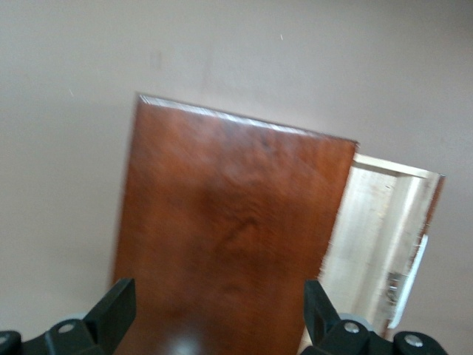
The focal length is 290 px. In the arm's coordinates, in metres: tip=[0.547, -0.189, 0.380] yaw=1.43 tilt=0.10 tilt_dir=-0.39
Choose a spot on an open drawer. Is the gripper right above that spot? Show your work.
Open drawer: at (377, 236)
Where the gripper would land: (233, 205)
Error right in the image ≈ 0.212 m
Error up in the image ≈ -0.077 m
Image right, in the arm's axes = (cos(yaw), sin(yaw)) = (cos(1.43), sin(1.43)) = (0.140, 0.990)
Image up, in the arm's axes = (-sin(yaw), cos(yaw)) = (-0.990, 0.140)
Move = error right · image right + error up · image up = 0.212 · (0.140, 0.990) + (-0.077) · (-0.990, 0.140) = (0.106, 0.199) m
Goal = tip + move = (0.547, -0.189) + (0.106, 0.199) = (0.653, 0.010) m
Length of the move = √(0.106² + 0.199²) = 0.225 m
Lined up (within 0.02 m)? 0.225 ≥ 0.02, so no
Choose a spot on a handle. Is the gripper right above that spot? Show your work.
Handle: at (408, 285)
Where the gripper would land: (233, 205)
Error right in the image ≈ 0.233 m
Error up in the image ≈ -0.125 m
Image right, in the arm's axes = (cos(yaw), sin(yaw)) = (cos(1.43), sin(1.43)) = (0.140, 0.990)
Image up, in the arm's axes = (-sin(yaw), cos(yaw)) = (-0.990, 0.140)
Move = error right · image right + error up · image up = 0.233 · (0.140, 0.990) + (-0.125) · (-0.990, 0.140) = (0.156, 0.213) m
Goal = tip + move = (0.547, -0.189) + (0.156, 0.213) = (0.703, 0.024) m
Length of the move = √(0.156² + 0.213²) = 0.264 m
Lined up (within 0.02 m)? 0.264 ≥ 0.02, so no
